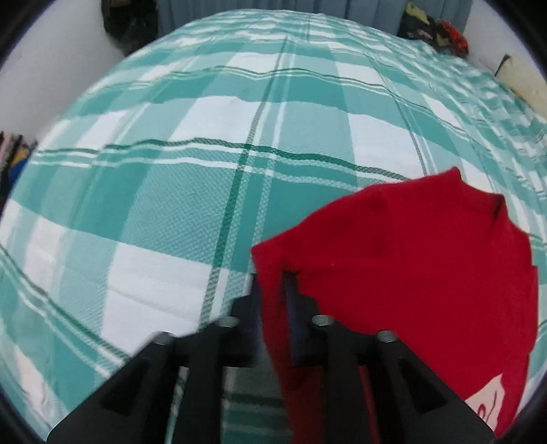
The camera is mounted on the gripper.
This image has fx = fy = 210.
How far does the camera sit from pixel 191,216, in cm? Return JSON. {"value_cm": 13.6}
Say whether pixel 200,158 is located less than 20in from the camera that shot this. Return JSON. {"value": true}
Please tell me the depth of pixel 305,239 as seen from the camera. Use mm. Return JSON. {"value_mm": 121}
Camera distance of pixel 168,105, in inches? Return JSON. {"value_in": 7.8}
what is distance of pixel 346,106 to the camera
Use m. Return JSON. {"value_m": 0.199}
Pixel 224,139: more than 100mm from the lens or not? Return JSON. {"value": true}
